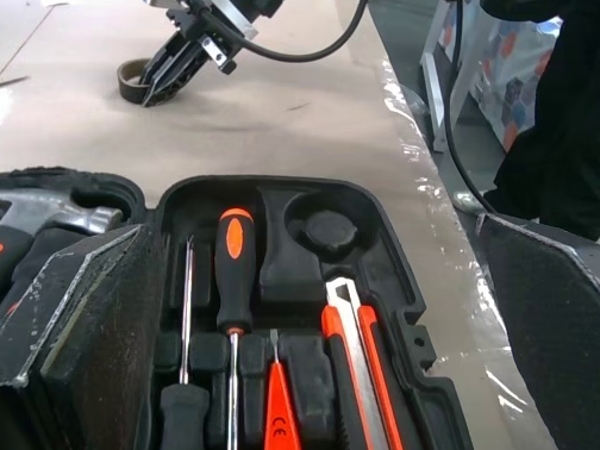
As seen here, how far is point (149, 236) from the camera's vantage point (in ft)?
0.293

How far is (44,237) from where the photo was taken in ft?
0.811

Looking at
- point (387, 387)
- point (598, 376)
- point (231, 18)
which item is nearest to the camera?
point (598, 376)

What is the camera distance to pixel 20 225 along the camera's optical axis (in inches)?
10.02

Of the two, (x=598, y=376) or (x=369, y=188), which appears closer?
(x=598, y=376)

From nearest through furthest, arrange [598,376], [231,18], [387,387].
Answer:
1. [598,376]
2. [387,387]
3. [231,18]

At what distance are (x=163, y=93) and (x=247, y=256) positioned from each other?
0.679 ft

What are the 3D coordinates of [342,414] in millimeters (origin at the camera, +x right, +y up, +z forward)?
(18, -83, 209)

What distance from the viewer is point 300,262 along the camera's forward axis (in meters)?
0.264

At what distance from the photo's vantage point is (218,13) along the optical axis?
1.126 feet

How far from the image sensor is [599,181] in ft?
3.322

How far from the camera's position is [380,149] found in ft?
1.270

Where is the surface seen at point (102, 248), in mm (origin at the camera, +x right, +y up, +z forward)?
(-32, -4, 75)

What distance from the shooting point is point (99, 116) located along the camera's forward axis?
14.87 inches

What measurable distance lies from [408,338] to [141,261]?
0.580 ft

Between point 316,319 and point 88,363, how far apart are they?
0.645ft

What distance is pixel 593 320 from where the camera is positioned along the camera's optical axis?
6.8 centimetres

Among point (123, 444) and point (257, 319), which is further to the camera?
point (257, 319)

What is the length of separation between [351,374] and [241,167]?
0.183 meters

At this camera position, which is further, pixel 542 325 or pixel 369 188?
pixel 369 188

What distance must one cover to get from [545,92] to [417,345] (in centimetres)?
102.6

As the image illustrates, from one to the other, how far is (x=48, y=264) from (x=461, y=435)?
0.617ft

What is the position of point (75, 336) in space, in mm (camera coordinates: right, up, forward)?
(-29, -14, 59)
